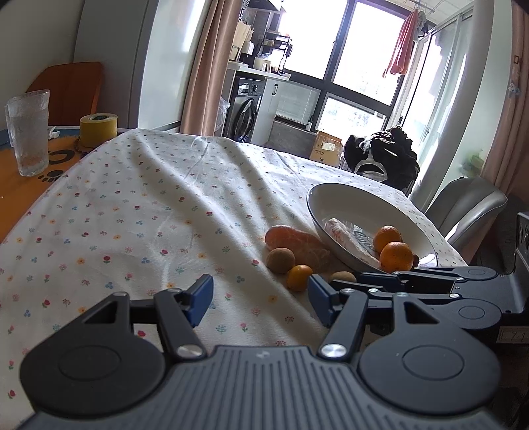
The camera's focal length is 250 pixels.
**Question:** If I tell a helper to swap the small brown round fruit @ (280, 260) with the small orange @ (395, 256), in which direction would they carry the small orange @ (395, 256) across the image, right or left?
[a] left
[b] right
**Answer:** a

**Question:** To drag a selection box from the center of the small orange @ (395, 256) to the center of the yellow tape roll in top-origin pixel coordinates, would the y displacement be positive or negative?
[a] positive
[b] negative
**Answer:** b

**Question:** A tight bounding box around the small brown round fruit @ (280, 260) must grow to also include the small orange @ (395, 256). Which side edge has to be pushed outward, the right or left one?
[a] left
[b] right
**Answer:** b

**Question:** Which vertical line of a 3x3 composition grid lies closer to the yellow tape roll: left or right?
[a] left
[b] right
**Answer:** a

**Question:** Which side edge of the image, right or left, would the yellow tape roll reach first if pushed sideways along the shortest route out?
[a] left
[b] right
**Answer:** a

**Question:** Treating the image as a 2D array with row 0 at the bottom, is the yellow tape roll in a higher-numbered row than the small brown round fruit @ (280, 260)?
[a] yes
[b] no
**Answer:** a

